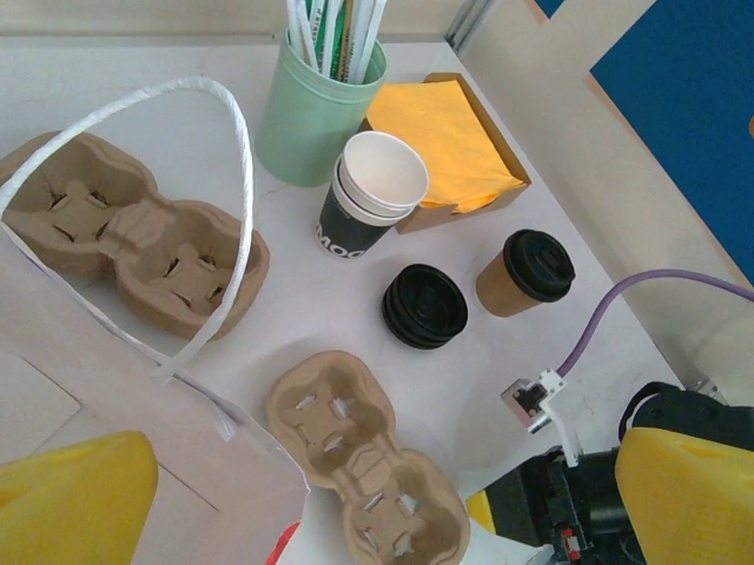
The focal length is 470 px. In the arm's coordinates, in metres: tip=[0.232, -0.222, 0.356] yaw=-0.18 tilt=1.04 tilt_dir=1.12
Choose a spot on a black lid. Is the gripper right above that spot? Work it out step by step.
Black lid: at (537, 264)
Going straight down, the gripper lands at: (208, 529)
Offset right in the picture ≈ 0.284 m
Offset up in the picture ≈ 0.251 m
Picture right, in the arm's axes = (cos(yaw), sin(yaw)) = (cos(-0.18), sin(-0.18)) = (0.984, -0.179)
Picture up, in the arm's axes = (-sin(yaw), cos(yaw)) = (0.179, 0.984)
Move = offset right × picture right + offset up × picture up = 0.284 × (0.984, -0.179) + 0.251 × (0.179, 0.984) = (0.324, 0.196) m
Goal = tip + move = (0.232, -0.222) + (0.324, 0.196) = (0.556, -0.026) m
Distance to move = √(0.324² + 0.196²) = 0.379 m
Lined up (within 0.02 m)? 0.379 ≥ 0.02, so no
